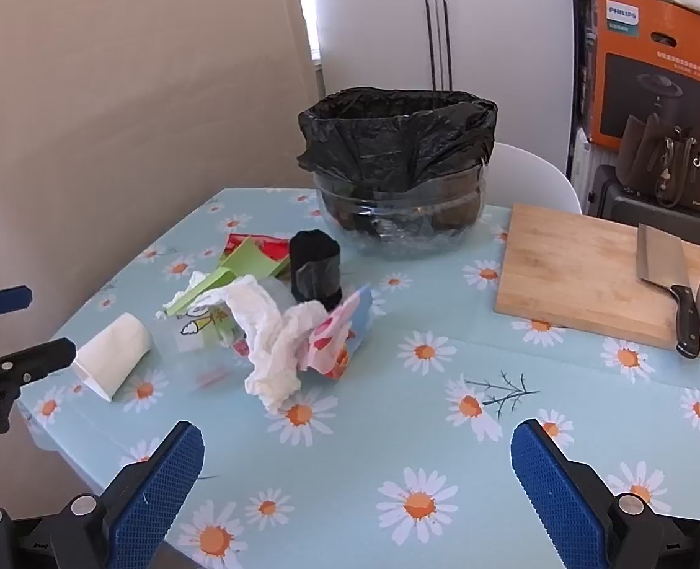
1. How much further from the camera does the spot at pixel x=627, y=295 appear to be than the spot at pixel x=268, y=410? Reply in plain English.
Depth difference is 2 inches.
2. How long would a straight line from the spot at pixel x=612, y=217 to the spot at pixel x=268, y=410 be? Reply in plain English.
They're about 39 inches apart.
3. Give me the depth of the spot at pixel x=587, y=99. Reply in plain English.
39 inches or so.
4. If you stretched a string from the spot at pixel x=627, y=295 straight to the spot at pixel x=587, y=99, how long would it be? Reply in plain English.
Roughly 39 inches.
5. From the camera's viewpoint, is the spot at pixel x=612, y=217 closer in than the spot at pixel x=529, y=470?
Nope.
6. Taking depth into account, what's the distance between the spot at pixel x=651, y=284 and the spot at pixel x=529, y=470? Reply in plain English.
Straight line: 17 inches.
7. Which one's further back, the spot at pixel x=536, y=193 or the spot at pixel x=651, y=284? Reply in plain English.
The spot at pixel x=536, y=193 lies farther out.
